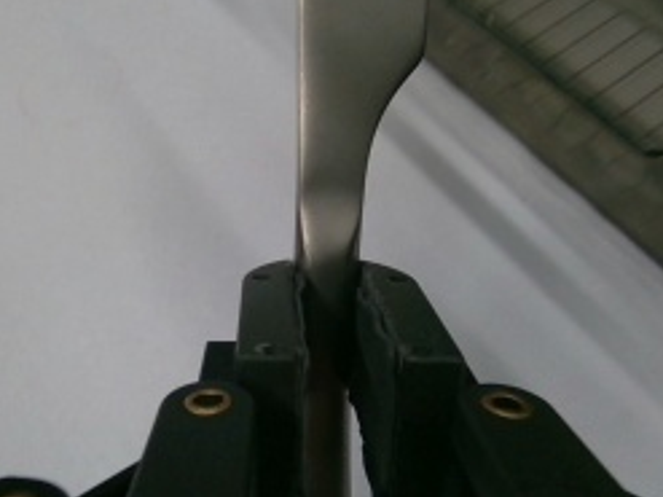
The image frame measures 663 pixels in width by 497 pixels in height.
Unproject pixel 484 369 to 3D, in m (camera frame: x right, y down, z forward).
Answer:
(0.041, 0.033, 0.164)

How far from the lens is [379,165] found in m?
0.19

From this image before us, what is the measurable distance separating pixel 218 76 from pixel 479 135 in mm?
93

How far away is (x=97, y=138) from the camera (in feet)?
0.66

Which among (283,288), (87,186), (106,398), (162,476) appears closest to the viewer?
(162,476)

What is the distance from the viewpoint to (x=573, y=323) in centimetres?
17.0

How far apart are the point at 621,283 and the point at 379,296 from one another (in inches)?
4.54

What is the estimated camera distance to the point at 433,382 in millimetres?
72

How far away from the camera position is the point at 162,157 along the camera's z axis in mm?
196

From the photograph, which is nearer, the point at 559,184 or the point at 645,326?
the point at 645,326

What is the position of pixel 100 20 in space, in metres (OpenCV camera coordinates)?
(-0.092, -0.091, 0.225)

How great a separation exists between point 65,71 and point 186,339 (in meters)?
0.12

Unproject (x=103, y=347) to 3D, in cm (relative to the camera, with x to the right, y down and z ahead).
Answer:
(-6.8, 2.9, 16.6)

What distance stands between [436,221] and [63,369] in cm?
12.1

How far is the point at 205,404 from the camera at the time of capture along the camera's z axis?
0.07 m

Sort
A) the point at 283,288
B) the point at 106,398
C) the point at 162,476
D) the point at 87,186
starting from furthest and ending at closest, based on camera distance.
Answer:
the point at 87,186, the point at 106,398, the point at 283,288, the point at 162,476

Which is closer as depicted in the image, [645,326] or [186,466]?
[186,466]

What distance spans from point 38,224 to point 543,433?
0.17m

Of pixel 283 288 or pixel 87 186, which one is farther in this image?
pixel 87 186

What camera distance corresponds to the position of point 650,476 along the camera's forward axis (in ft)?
0.50

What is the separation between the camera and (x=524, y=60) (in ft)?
0.58

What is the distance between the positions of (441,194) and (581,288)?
0.159 ft

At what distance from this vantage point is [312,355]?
0.09 meters
